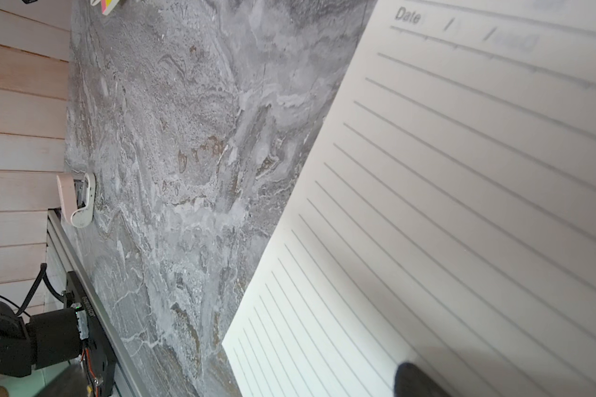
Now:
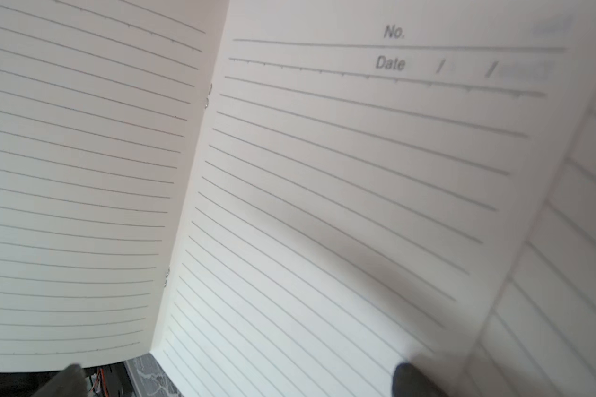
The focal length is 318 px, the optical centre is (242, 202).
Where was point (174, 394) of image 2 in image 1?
[155, 342]
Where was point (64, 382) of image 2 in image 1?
on the gripper
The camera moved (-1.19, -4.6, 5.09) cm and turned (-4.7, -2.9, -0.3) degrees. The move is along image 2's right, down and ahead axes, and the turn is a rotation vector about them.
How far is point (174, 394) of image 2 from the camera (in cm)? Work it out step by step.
Same point in image 1: (155, 342)
Lens distortion: small, but non-square pixels can throw off triangulation
Estimated depth ≈ 24.5 cm
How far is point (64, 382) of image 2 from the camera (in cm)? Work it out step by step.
Same point in image 1: it moves with the camera, so can't triangulate
Estimated depth ≈ 8.4 cm
